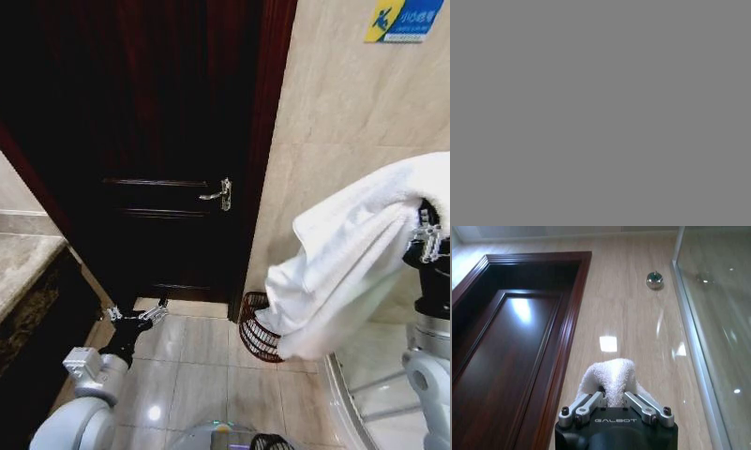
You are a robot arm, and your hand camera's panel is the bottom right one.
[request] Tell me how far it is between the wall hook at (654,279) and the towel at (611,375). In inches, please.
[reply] 29.4
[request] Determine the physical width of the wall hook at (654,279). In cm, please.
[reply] 9.4
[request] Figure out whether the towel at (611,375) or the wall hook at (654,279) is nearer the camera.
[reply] towel
